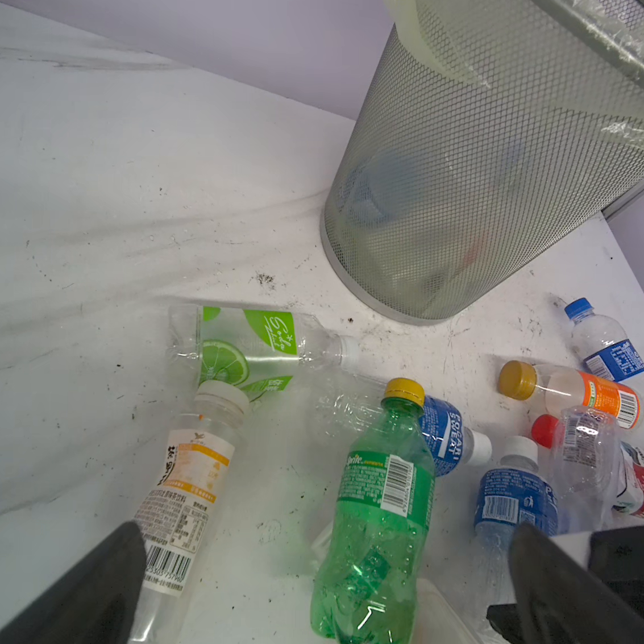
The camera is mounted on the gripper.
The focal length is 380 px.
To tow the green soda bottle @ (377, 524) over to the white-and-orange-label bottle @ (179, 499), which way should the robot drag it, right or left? Left.
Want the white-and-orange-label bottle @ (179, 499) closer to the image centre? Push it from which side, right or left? Left.
